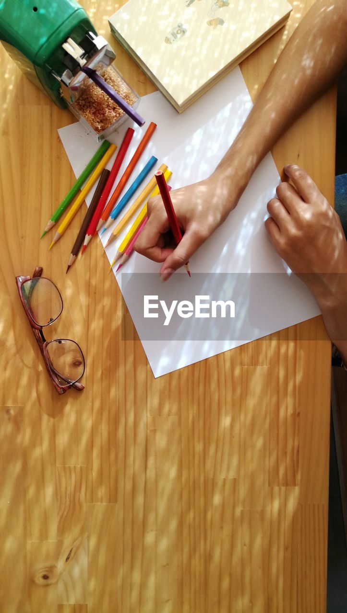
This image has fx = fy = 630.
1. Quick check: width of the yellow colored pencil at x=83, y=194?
0.3 inches
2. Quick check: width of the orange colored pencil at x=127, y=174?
0.3 inches
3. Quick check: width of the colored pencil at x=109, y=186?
0.3 inches
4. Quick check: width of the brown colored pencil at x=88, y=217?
0.3 inches
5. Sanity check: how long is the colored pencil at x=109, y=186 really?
6.0 inches
